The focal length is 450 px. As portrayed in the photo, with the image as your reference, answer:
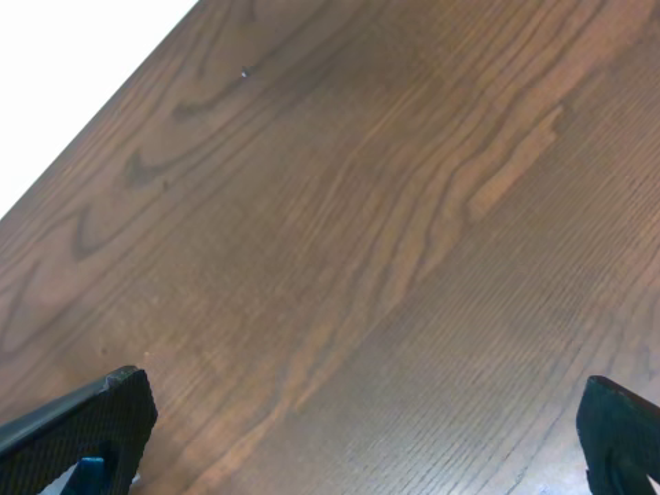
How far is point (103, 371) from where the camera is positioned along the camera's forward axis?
442 mm

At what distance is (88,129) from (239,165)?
6.96 inches

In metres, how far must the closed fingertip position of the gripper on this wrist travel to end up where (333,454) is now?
0.318

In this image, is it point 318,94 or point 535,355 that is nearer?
point 535,355

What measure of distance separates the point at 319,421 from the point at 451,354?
0.127m

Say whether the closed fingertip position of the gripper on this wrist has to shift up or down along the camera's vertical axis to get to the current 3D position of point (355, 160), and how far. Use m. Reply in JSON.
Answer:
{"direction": "up", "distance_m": 0.113}

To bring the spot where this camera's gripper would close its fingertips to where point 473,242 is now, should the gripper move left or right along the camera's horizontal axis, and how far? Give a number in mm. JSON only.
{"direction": "right", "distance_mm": 116}

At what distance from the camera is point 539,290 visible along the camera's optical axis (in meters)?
0.352

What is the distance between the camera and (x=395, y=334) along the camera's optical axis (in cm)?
37.7

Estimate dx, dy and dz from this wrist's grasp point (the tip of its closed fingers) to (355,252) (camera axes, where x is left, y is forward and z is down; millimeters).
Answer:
(-17, 299, -30)

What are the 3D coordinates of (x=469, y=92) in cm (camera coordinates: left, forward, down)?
(-12.3, 38.4, -13.6)

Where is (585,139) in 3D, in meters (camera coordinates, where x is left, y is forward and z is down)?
(-0.213, 0.356, -0.090)

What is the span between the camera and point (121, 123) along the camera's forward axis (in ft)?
1.537

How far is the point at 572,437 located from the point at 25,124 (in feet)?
1.781

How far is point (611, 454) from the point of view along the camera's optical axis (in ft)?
0.259

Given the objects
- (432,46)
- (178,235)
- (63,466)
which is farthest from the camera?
(178,235)

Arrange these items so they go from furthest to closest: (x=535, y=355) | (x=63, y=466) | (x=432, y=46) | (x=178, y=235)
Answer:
(x=178, y=235)
(x=432, y=46)
(x=535, y=355)
(x=63, y=466)

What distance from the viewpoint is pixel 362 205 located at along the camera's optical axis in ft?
1.302

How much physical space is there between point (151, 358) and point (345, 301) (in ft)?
0.637

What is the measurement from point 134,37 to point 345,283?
1.033ft

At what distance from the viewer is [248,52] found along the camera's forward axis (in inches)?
17.40

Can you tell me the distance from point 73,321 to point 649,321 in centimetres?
51.8

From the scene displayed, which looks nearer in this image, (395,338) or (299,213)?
(395,338)

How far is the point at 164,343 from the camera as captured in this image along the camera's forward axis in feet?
1.409

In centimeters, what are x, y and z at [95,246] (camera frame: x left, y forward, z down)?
(23.3, 46.0, -0.1)

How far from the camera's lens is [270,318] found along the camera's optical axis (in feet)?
1.333

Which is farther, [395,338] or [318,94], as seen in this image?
[318,94]
